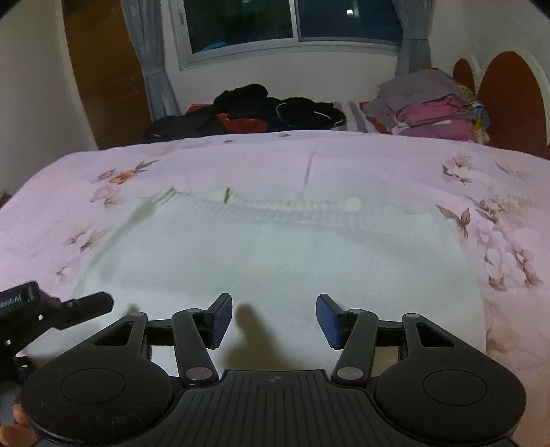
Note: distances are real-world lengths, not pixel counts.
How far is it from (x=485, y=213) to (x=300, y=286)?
0.26 m

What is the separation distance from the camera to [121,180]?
38.6cm

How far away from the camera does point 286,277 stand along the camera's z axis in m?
0.21

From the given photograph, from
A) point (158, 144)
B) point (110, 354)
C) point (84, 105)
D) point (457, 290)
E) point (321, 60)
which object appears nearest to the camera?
point (110, 354)

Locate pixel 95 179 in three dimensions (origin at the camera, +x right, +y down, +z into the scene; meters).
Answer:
(-0.363, -0.117, 0.413)

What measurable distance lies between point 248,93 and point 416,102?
912 mm

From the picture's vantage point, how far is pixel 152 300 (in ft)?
0.67

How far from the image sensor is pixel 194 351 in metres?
0.07

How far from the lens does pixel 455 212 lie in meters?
0.26

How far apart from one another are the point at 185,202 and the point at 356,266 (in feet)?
0.73

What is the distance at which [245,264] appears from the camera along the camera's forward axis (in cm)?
22.8

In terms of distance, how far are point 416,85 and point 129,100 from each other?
216.4cm

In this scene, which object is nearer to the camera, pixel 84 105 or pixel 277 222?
pixel 277 222

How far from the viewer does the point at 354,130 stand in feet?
3.74

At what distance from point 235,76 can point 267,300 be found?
187.4 centimetres

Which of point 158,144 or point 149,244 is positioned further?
point 158,144

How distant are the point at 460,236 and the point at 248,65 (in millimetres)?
1833

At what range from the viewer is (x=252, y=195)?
0.31 meters

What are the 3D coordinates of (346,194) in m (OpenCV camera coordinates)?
(0.084, -0.052, 0.293)

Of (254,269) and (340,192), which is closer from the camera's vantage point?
(254,269)

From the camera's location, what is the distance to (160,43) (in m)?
1.35

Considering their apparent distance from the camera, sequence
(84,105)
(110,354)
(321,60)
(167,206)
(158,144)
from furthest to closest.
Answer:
(84,105) > (321,60) > (158,144) > (167,206) > (110,354)

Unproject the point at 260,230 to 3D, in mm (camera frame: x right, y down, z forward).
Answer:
(-15, -7, 259)
